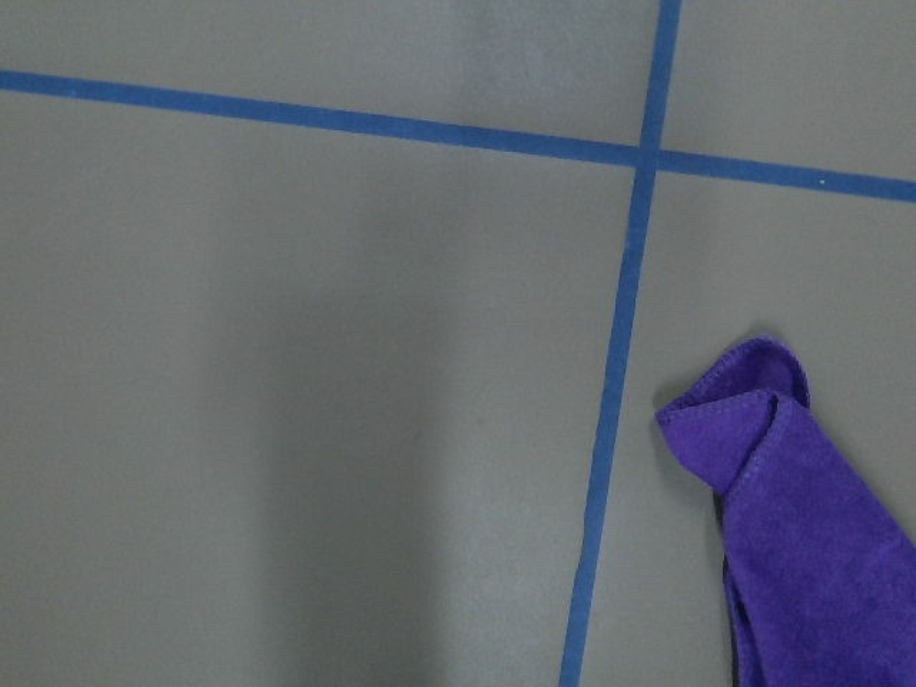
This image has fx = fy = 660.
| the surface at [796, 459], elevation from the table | 3 cm |
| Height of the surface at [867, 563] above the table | 2 cm |
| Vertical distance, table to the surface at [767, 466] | 4 cm |
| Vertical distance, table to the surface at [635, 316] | 0 cm |
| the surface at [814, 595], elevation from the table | 2 cm |
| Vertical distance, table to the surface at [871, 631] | 2 cm |
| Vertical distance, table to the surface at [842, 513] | 3 cm |
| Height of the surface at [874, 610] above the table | 2 cm |
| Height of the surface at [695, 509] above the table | 0 cm |
